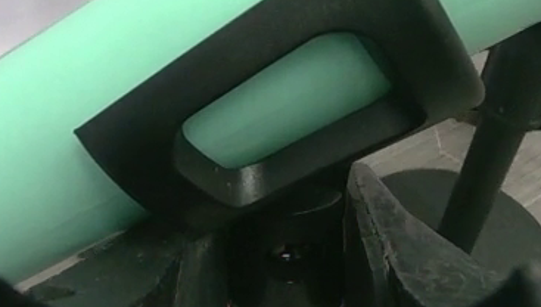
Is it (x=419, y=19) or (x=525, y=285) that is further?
(x=419, y=19)

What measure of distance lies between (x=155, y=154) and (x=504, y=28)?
0.043 metres

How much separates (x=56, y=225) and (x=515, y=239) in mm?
258

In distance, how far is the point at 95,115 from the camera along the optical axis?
0.251ft

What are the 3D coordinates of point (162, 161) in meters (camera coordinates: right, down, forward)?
(-0.012, 0.001, 0.075)

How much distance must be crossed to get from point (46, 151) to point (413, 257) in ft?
0.165

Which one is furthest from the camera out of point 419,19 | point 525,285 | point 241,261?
point 241,261

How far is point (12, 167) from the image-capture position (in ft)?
0.268

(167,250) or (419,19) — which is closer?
(419,19)

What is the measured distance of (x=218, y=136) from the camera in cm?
7.8

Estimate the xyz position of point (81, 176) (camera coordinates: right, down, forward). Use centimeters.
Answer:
(-2.3, 0.3, 8.1)

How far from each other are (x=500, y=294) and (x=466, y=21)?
3.9 cm

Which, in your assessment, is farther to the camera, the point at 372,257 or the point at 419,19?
the point at 372,257

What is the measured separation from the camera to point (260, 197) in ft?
0.264

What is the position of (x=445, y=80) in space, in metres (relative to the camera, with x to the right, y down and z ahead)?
(0.019, -0.008, 0.069)

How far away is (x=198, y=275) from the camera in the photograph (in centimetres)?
9.0

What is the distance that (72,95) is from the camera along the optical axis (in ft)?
0.256

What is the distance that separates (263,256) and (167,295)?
32 millimetres

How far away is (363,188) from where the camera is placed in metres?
0.121

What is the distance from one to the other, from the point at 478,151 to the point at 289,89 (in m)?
0.178

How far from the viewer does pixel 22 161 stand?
0.266ft

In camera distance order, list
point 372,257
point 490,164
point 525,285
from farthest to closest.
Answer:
1. point 490,164
2. point 372,257
3. point 525,285

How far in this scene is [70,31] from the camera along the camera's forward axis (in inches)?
3.15
